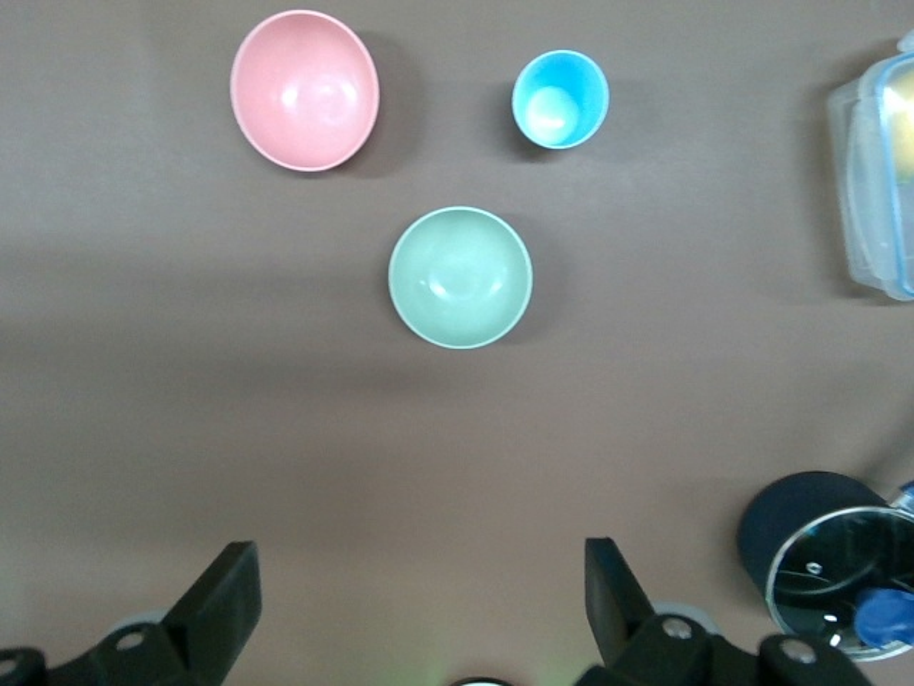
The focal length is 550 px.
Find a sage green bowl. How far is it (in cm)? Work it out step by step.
Position in the image: (460, 277)
Edges: (388, 285), (533, 270)
Span in pixels = √((533 − 388)² + (285 − 270)²) = 146 px
Real span ≈ 14.1 cm
Distance from the camera = focal length × real span ÷ span in pixels = 550 × 14.1 ÷ 146 = 53.1 cm
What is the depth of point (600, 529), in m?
0.64
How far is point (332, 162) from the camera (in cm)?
52.3
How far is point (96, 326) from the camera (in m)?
0.62
